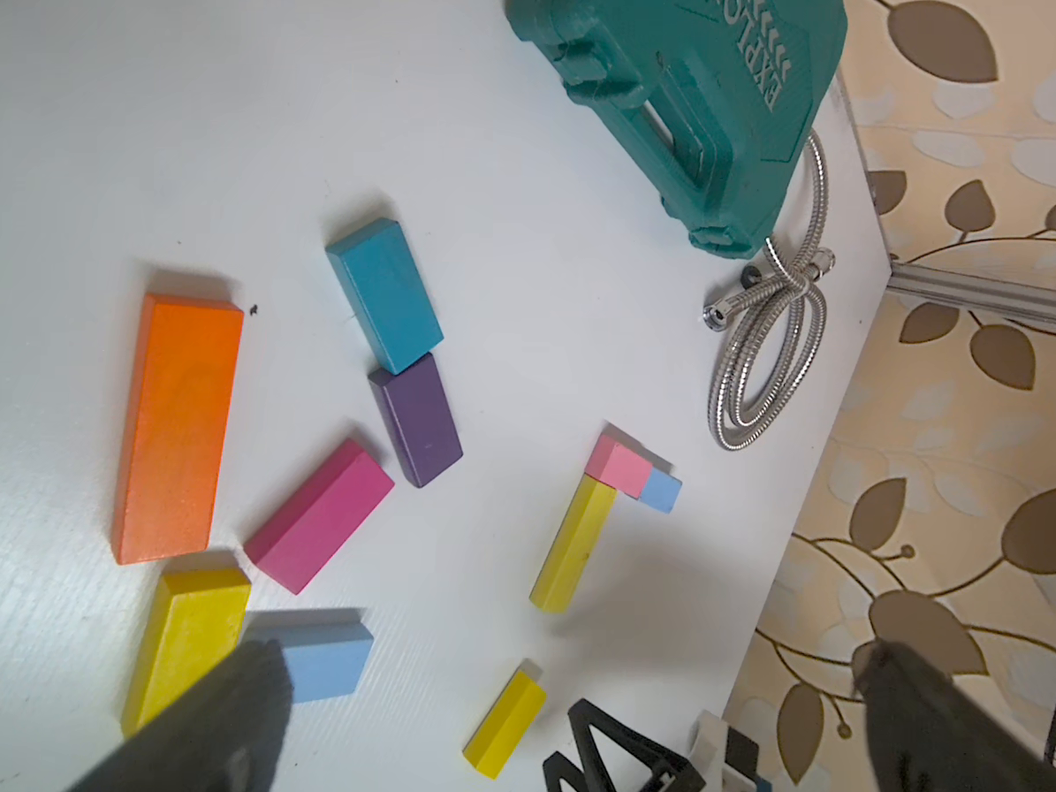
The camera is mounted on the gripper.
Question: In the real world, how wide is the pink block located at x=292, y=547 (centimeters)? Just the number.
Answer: 3.0

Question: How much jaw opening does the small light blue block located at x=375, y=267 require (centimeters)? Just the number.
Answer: 3.1

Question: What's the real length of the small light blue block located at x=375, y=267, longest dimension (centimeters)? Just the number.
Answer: 6.1

